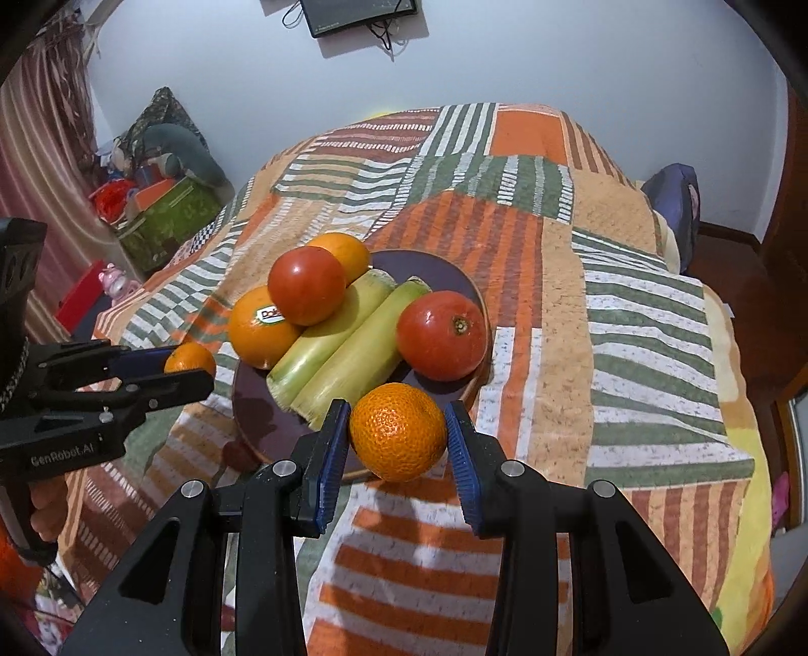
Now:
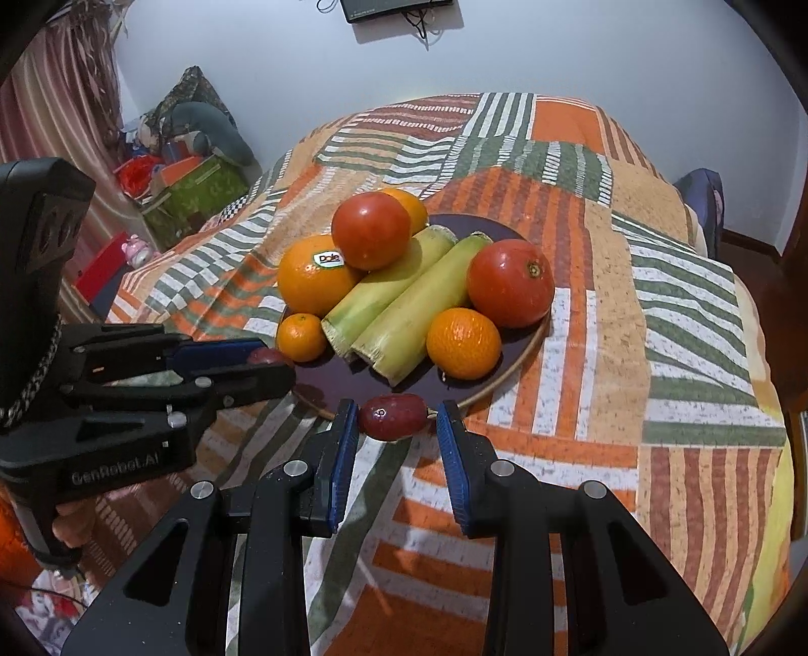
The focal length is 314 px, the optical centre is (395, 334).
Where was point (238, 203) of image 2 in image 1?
[205, 233]
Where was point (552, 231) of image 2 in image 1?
[502, 261]
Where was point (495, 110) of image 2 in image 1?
[454, 124]
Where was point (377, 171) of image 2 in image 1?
[333, 200]
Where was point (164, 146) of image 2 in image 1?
[137, 170]
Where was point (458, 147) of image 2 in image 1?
[414, 168]
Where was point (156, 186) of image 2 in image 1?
[131, 211]
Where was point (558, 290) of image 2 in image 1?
[502, 331]
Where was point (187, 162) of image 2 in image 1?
[160, 185]
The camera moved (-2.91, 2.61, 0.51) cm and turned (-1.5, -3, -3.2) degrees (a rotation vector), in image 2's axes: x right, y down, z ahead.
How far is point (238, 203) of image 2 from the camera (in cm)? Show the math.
Same point in image 1: (205, 233)
Lens distortion: too large to triangulate
Depth ~ 81.1 cm
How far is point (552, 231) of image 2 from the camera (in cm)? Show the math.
Same point in image 1: (502, 261)
Lens distortion: too large to triangulate
Depth ~ 23.2 cm
